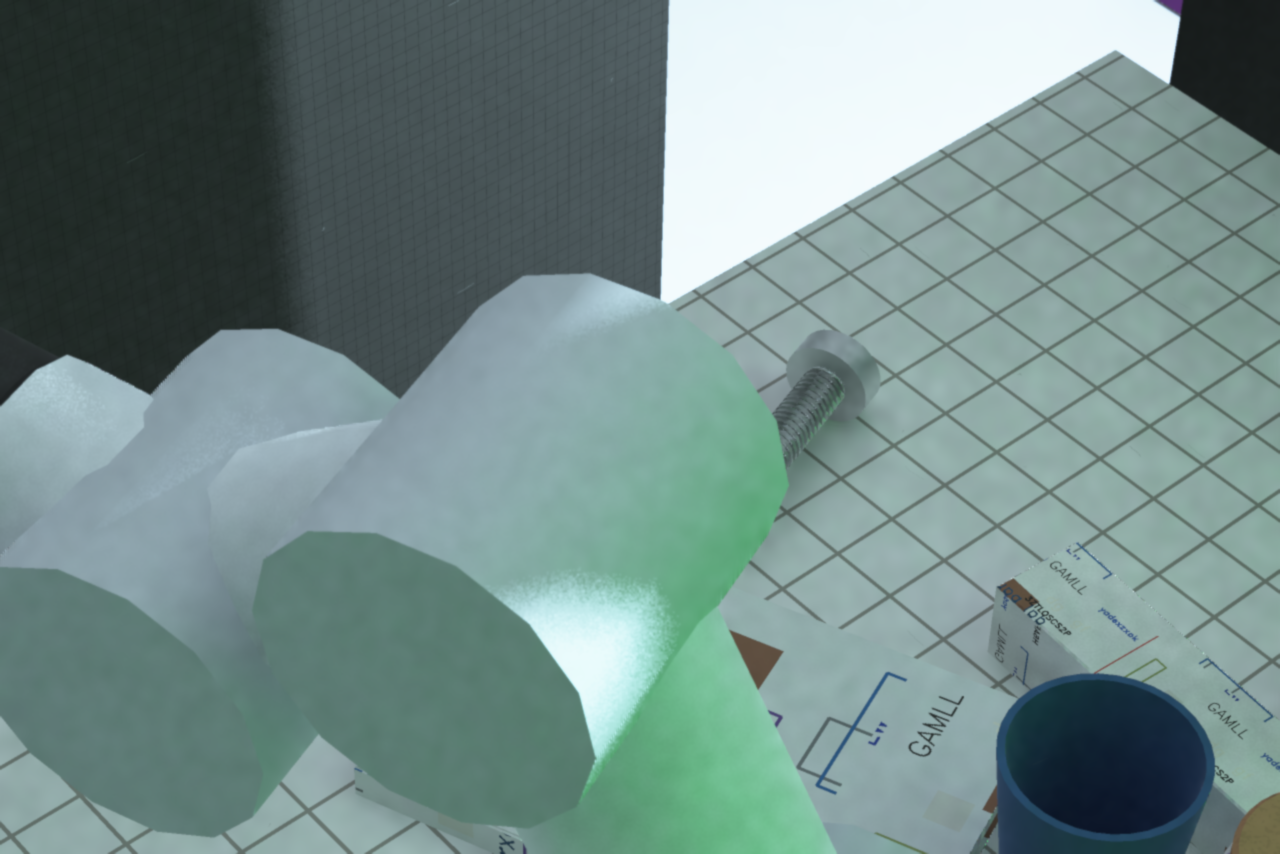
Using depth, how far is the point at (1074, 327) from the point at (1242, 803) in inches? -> Around 11.9 in.
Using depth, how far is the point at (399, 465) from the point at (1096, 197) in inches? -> The distance is about 28.2 in.
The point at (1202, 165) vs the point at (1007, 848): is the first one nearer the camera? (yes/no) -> No.
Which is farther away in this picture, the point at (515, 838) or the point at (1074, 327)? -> It would be the point at (1074, 327).
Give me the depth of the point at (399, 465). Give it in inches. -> I'd estimate 32.4 in.
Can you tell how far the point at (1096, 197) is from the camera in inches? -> It's 58.1 in away.
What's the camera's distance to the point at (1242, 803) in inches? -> Looks like 46.2 in.
